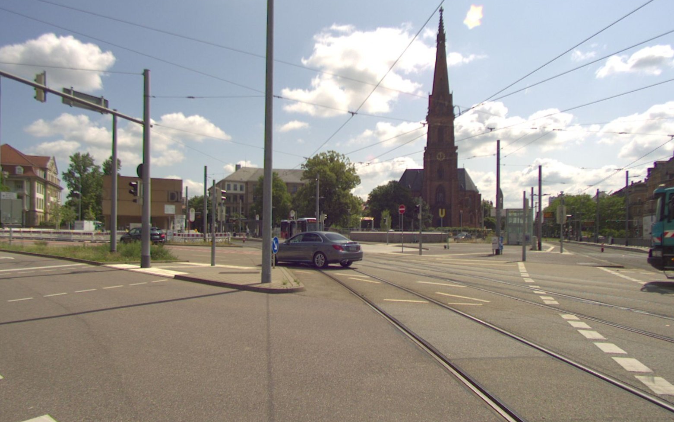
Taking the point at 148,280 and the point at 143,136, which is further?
the point at 143,136

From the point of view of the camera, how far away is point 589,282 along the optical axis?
42.4 ft

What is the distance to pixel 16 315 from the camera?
7.76 metres

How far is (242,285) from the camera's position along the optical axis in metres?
10.6

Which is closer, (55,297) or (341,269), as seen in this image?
(55,297)

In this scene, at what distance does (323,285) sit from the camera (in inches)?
460

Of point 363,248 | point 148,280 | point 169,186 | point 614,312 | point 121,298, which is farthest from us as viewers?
point 169,186

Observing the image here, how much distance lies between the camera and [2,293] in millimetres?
10357

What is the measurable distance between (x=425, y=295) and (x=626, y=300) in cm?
423

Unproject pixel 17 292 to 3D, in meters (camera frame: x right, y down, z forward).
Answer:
(-7.89, 1.96, 10.48)

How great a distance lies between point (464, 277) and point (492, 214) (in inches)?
691

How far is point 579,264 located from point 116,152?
77.9ft

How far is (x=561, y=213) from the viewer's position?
34609mm

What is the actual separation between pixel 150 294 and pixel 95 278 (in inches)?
176

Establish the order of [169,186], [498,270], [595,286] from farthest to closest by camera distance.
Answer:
[169,186], [498,270], [595,286]

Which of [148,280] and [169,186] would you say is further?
[169,186]

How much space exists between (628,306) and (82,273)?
1604 cm

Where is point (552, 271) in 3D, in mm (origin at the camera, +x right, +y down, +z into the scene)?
(8417, 2317, 16854)

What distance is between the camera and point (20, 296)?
32.7 feet

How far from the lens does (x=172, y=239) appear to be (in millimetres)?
31881

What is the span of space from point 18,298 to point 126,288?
2.27 m

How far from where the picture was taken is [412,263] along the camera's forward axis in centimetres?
2123

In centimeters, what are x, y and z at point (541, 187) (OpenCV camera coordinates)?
(1789, -197, 3796)
